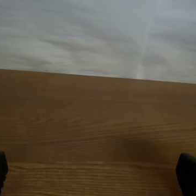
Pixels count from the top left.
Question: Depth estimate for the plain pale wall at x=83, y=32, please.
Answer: Around 0.569 m

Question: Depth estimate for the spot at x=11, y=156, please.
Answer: Around 0.293 m

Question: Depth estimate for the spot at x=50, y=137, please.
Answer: Around 0.348 m

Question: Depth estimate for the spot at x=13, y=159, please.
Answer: Around 0.290 m

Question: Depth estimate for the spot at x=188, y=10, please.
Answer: Around 0.576 m

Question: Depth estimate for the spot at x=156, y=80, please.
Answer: Around 0.697 m

